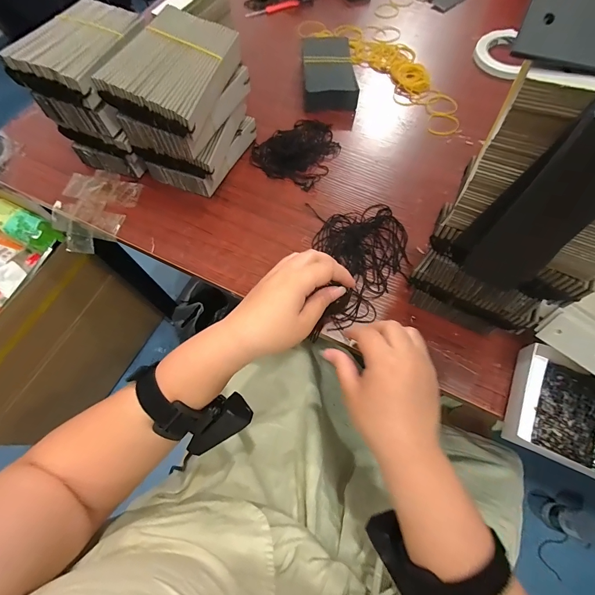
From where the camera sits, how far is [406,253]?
40.8 centimetres

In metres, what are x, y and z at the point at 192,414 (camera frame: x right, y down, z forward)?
(-0.094, 0.104, 0.298)

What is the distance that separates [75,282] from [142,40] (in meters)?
0.585

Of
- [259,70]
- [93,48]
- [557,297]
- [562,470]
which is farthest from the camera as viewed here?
[562,470]

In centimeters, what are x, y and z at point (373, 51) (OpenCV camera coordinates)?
(13.0, -41.8, 56.5)

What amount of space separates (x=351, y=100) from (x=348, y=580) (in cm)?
58.6

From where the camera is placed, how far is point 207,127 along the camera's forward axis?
381 mm

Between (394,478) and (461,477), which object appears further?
(461,477)

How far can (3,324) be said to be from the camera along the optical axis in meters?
0.653

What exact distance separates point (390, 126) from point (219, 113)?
10.28 inches

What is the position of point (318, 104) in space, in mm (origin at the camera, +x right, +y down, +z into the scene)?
(32, -296, 510)

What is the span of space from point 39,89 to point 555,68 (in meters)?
0.480

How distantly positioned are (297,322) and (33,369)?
776 millimetres

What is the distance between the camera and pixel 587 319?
0.303 meters

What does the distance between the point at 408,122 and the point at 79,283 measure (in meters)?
0.760

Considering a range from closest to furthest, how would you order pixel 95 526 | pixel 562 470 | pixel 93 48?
pixel 95 526, pixel 93 48, pixel 562 470

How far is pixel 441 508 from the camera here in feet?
0.792

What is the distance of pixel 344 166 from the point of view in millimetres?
469

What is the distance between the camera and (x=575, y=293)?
23.9 centimetres

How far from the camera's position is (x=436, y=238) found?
0.274 meters

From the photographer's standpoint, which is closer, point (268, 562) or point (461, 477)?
point (268, 562)

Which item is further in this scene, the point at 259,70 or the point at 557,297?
the point at 259,70

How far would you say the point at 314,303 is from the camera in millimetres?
320
